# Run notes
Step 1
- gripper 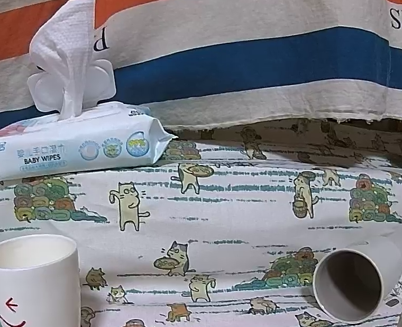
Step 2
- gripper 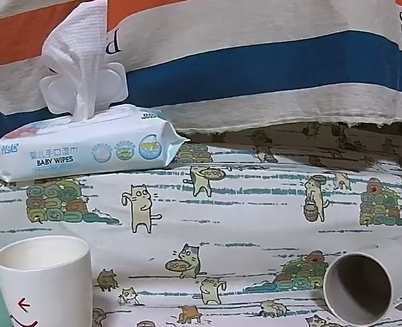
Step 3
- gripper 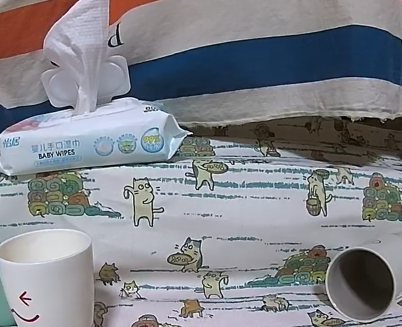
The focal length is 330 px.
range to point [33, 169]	31.6 cm
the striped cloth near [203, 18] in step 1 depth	38.0 cm
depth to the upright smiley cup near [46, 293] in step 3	18.9 cm
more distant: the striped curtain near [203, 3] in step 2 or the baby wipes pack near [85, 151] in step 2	The striped curtain
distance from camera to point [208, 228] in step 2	34.1 cm
